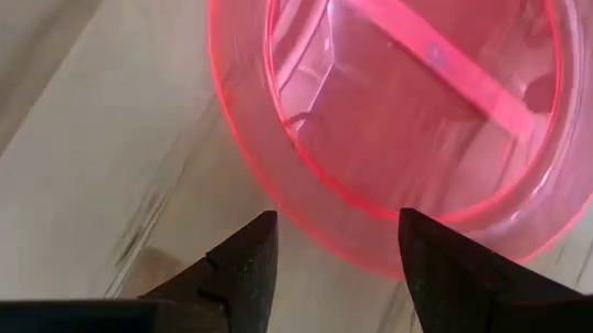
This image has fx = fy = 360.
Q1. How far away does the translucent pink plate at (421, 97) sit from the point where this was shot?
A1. Seen from the camera, the translucent pink plate at (421, 97) lies at a depth of 0.126m.

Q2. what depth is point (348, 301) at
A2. From the lens, point (348, 301) is about 0.119m away.

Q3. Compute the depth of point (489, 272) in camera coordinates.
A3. The distance between the camera and point (489, 272) comes out to 0.066m.

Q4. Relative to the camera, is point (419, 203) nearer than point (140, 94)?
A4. no

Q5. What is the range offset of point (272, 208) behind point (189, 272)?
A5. Compared with point (189, 272), point (272, 208) is farther from the lens by 0.046m.

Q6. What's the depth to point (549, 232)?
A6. Measured from the camera, point (549, 232) is 0.142m away.

